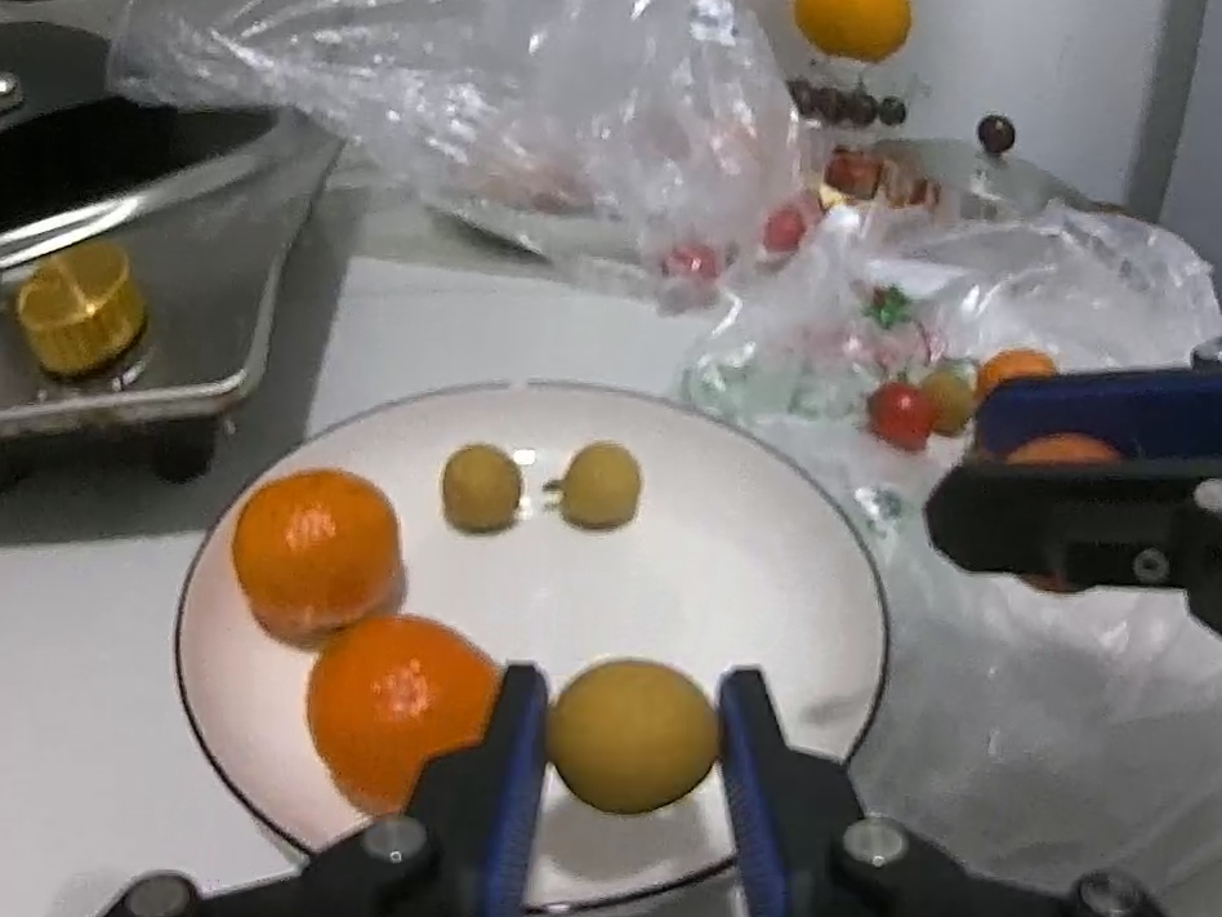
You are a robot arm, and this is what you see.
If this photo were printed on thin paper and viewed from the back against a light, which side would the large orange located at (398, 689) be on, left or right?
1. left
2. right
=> 2
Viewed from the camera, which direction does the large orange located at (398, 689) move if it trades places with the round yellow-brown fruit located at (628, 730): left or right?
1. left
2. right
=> 2
